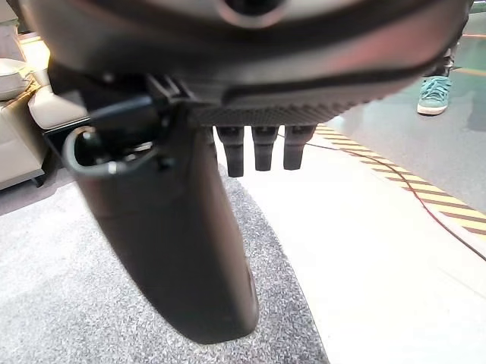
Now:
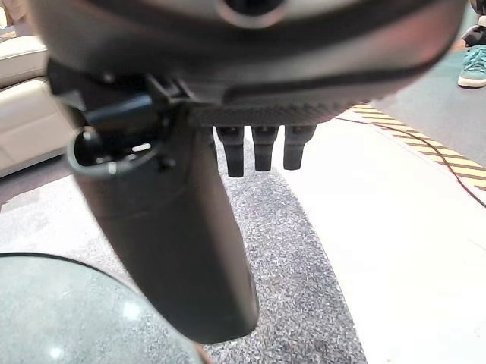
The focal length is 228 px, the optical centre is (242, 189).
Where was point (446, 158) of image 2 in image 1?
[410, 184]
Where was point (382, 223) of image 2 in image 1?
[355, 252]
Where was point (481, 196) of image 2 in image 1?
[445, 222]
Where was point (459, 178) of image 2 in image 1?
[424, 204]
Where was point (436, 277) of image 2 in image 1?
[410, 310]
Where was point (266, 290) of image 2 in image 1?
hidden
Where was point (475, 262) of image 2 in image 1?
[446, 292]
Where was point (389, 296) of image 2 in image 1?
[365, 334]
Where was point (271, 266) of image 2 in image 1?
hidden
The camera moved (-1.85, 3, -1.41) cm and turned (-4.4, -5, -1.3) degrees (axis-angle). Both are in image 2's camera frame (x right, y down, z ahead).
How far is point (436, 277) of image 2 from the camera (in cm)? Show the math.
Match in image 1: (410, 310)
Lens distortion: small
Corrected for the turn = (410, 310) rotated by (4.4, 5, 1.3) degrees = (433, 300)
Shift in y = 300 - 277 = 23 px
Pixels from centre = 300 - 189 = 111 px
Depth = (focal length × move down - pixels from centre × move ahead) / shift = (228 × 3 - 111 × (-1.41)) / 23 = (684 - (-156.51)) / 23 = 840.51 / 23 = 36.5 cm
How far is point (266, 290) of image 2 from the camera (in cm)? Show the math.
Match in image 1: hidden, so can't triangulate
Estimated depth ≈ 39.5 cm
